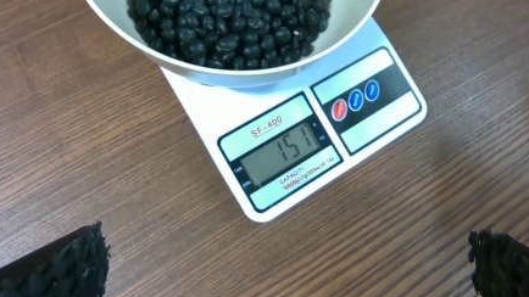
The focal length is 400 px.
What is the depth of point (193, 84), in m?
0.259
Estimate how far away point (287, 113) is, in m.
0.267
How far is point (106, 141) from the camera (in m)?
0.263
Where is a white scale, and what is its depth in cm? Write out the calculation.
Location: (289, 132)
Edges: (208, 150), (389, 44)
Size in the image = √((389 - 208)² + (150 - 44)²) = 210 px
Physical size ≈ 14.9 cm
Distance from the camera = focal length × physical size / size in the image = 400 × 14.9 / 210 = 28.4 cm
